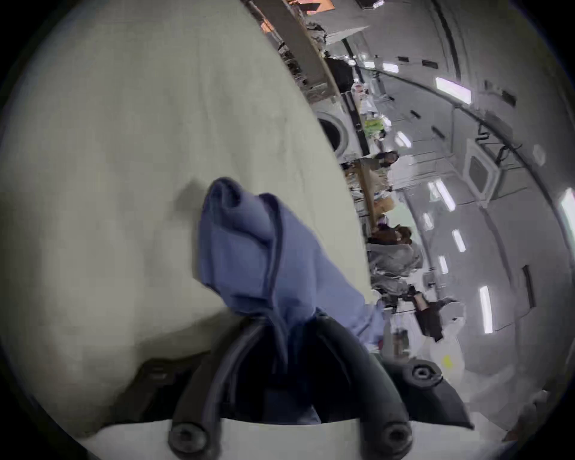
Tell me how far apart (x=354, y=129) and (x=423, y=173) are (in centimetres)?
672.5

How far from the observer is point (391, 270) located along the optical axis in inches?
62.44

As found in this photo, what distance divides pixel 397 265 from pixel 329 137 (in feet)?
4.606

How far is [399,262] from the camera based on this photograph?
1501 mm

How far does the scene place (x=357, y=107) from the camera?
947 millimetres

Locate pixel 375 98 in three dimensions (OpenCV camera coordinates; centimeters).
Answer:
(398.0, -596.2, 552.6)

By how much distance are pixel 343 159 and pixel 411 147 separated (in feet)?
23.152

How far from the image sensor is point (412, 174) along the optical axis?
543.7 centimetres

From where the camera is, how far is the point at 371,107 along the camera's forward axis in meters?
1.082

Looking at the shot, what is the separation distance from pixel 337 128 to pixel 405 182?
6617 millimetres

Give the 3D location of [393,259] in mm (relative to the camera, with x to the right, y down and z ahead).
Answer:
(1081, 294, 1525)

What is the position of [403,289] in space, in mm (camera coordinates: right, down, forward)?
(1489, 764, 1791)

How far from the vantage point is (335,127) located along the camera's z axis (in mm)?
1104

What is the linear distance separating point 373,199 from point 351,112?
1.029 metres

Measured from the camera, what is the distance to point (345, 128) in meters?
1.092

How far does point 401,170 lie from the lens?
214.50 inches

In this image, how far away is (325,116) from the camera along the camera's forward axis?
1038mm
